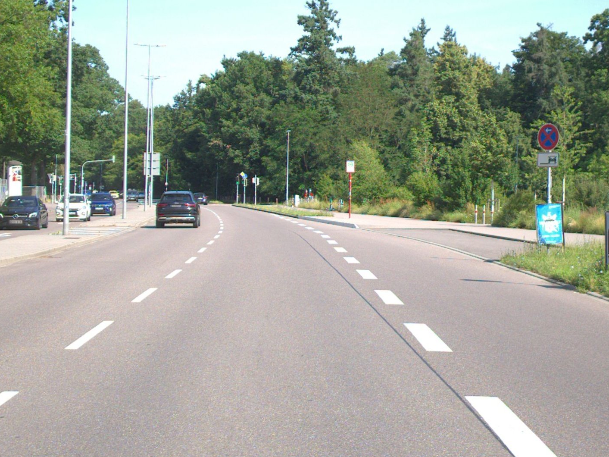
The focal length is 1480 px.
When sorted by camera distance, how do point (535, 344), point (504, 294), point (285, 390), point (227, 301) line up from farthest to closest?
point (504, 294) → point (227, 301) → point (535, 344) → point (285, 390)

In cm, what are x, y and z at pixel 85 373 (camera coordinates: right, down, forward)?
(-182, 120, 1236)

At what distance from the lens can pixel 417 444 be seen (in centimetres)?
906

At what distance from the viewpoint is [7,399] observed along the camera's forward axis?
426 inches

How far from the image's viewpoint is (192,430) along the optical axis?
9566 mm

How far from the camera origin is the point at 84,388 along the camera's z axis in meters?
11.5

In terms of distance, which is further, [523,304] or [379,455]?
[523,304]

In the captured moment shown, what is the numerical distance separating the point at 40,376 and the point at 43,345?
2.34 metres

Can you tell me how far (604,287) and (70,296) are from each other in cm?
840

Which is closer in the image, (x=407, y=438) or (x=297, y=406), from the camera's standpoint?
(x=407, y=438)

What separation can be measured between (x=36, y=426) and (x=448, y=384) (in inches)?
142

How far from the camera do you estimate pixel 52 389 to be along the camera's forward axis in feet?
37.2

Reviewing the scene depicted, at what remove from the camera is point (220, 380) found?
39.2 ft

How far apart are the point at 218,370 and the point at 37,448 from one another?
3.82 metres

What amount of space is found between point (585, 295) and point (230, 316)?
6.91m

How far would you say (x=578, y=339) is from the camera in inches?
624

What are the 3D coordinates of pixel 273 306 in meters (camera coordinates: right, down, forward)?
(-0.42, 1.03, 19.62)

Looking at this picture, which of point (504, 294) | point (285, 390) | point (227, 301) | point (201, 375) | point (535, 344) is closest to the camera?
point (285, 390)

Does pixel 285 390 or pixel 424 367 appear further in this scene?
pixel 424 367

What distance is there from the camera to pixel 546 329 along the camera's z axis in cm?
1701

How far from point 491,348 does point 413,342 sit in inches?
32.9

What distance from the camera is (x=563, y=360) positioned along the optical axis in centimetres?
1386

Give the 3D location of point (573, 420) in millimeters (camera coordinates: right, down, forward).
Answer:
(1848, 1307, 10137)
